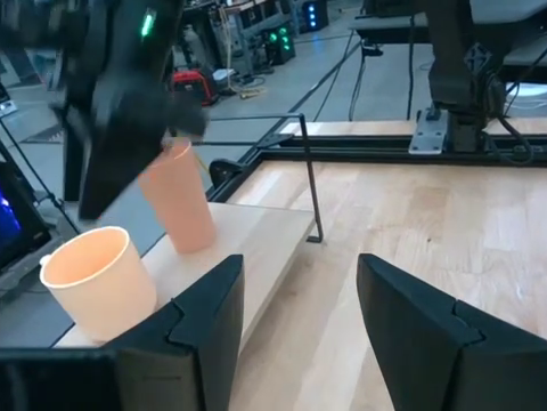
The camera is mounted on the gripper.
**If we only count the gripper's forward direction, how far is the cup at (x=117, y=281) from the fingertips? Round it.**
19 centimeters.

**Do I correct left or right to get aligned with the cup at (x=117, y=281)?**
Left.

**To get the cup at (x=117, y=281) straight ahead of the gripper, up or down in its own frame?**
Down.

